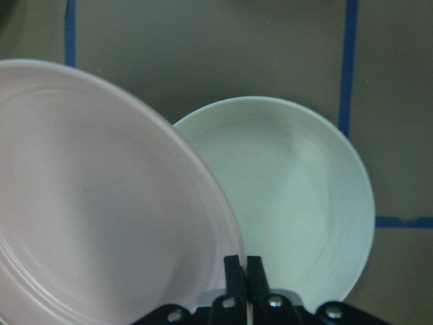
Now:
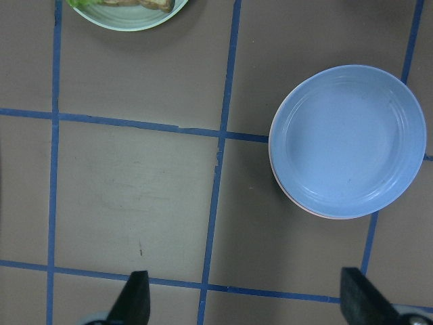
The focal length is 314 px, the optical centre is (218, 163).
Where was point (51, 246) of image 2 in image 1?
out of view
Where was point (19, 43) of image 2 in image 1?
out of view
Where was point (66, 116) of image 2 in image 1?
out of view
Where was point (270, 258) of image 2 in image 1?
out of view
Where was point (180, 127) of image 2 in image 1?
hidden
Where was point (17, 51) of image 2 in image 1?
out of view
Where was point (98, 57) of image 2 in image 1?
out of view
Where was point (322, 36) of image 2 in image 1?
[205, 49]
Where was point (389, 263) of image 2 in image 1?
out of view
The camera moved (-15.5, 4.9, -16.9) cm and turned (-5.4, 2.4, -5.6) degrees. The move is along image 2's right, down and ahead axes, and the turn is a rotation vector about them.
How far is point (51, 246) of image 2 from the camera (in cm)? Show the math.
In image 1: out of view, so can't triangulate
Depth by eye ≈ 48.3 cm
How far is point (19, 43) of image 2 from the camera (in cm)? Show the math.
In image 1: out of view, so can't triangulate
Depth by eye ≈ 43.8 cm
